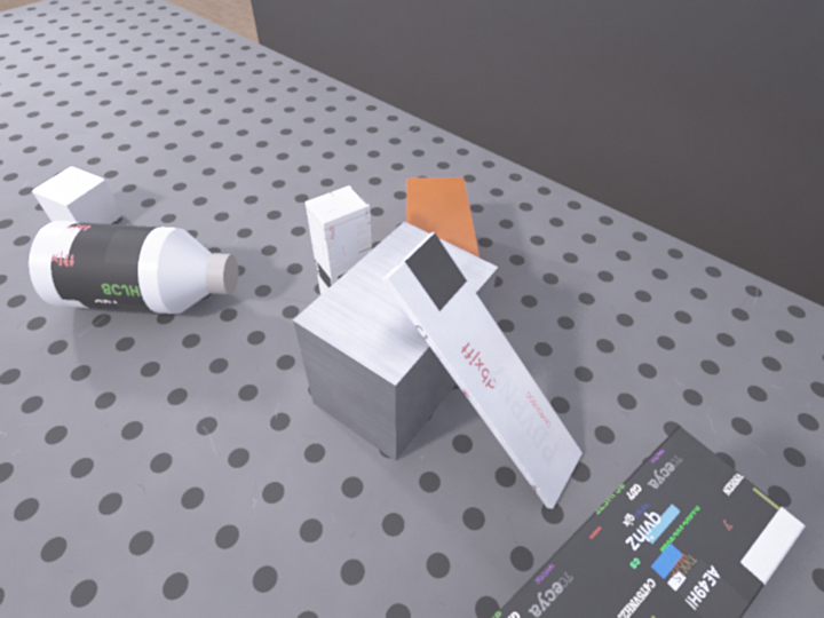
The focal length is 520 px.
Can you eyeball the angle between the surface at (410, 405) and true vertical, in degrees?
0
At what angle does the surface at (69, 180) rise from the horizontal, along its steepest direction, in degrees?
0
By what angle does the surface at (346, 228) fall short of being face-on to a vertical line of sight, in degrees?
90
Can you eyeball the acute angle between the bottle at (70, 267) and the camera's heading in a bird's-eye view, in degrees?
88
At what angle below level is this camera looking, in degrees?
50
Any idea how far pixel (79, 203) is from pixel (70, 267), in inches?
4.1
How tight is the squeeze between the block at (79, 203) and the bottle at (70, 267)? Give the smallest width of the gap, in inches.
1.4
